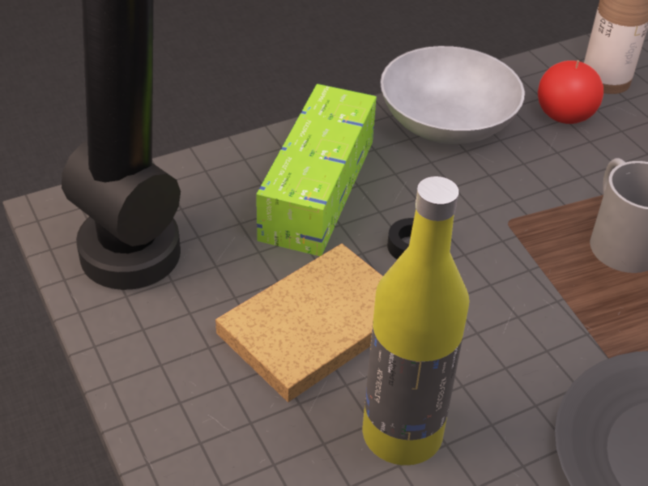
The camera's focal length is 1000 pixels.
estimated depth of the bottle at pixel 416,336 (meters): 0.79
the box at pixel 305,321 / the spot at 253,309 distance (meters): 0.06
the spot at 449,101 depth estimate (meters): 1.31
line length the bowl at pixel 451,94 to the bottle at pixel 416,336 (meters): 0.60
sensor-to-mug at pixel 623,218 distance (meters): 1.06
